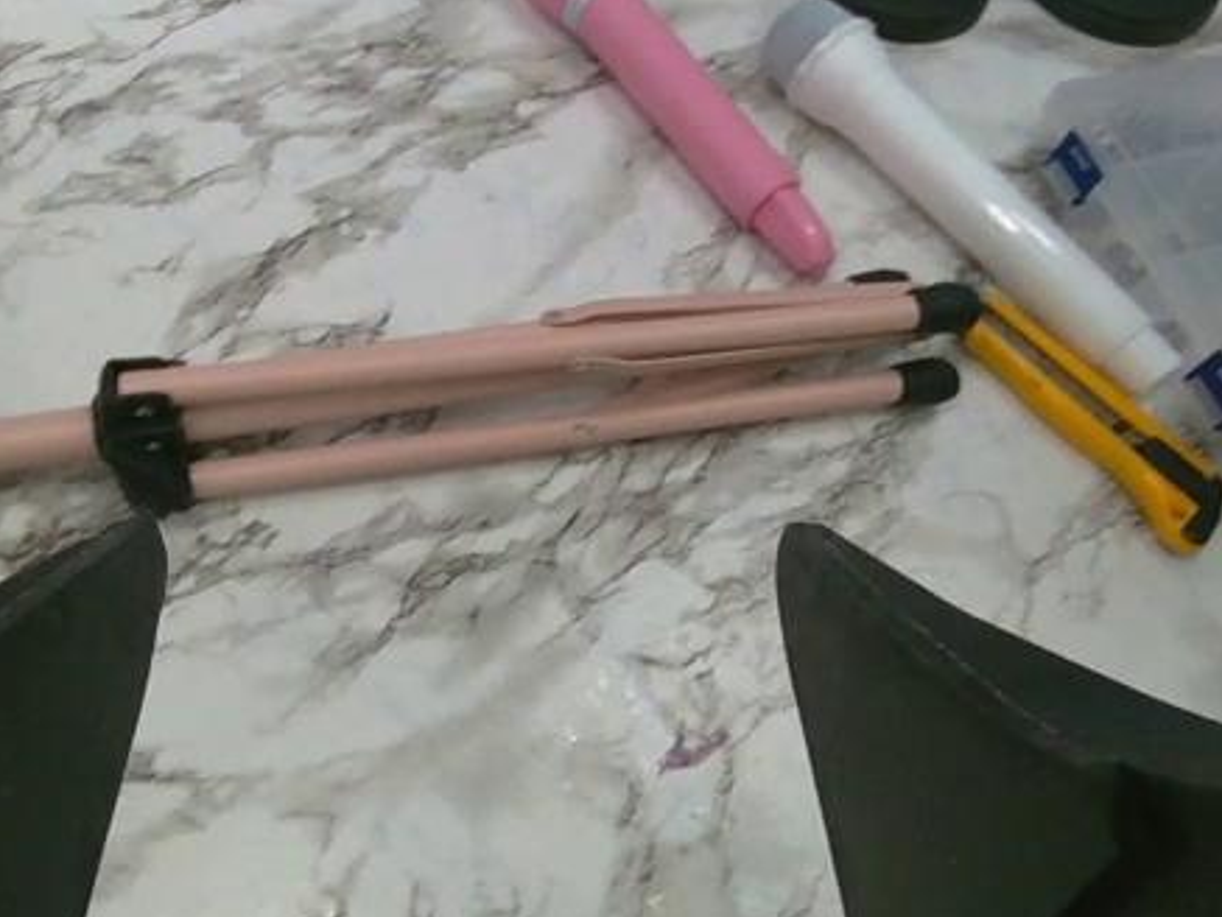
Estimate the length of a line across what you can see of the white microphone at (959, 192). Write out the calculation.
Actual size: about 22.9 cm
Edge pixels: (783, 16), (1153, 385)
Apparent size = sqrt((1153 - 783)^2 + (385 - 16)^2) = 523 px
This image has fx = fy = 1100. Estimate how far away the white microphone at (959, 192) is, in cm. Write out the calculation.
Distance from the camera = focal length * actual size / apparent size = 1100 * 22.9 / 523 = 48.2 cm
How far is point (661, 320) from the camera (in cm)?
40.9
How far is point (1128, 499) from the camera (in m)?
0.443
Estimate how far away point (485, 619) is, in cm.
39.7
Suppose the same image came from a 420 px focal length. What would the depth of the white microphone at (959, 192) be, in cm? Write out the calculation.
Distance from the camera = focal length * actual size / apparent size = 420 * 22.9 / 523 = 18.4 cm
